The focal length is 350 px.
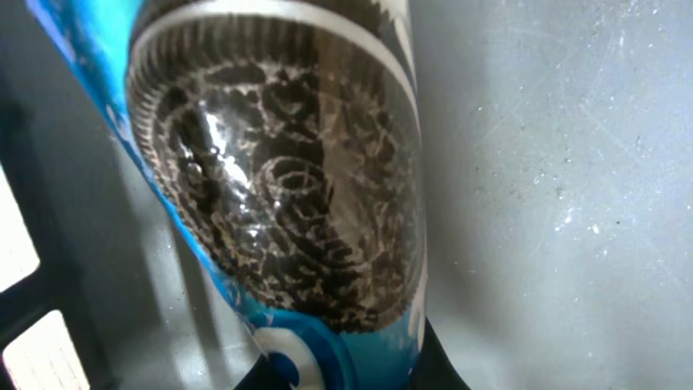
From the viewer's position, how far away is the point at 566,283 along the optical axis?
0.109m

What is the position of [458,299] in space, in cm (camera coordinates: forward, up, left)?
(10.9, -3.2, -3.4)

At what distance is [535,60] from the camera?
0.087 metres

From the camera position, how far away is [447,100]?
0.292 feet

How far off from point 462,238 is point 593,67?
5.5cm

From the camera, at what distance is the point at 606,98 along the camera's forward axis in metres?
0.091

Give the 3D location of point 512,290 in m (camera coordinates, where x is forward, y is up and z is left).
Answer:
(0.109, -0.029, -0.051)

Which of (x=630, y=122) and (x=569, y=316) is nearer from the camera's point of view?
(x=630, y=122)

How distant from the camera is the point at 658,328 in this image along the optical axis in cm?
11.6

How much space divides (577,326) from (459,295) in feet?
0.141

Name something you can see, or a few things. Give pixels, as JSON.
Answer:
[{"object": "cookie pack", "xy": [283, 184]}]

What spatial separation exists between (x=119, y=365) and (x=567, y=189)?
140 mm

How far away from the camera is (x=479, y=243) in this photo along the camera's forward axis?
0.339ft

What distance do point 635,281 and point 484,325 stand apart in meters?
0.049

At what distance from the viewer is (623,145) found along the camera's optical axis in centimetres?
9.5

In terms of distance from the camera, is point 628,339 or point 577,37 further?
point 628,339

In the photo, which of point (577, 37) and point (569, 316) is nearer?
point (577, 37)

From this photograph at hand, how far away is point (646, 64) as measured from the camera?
0.289 ft
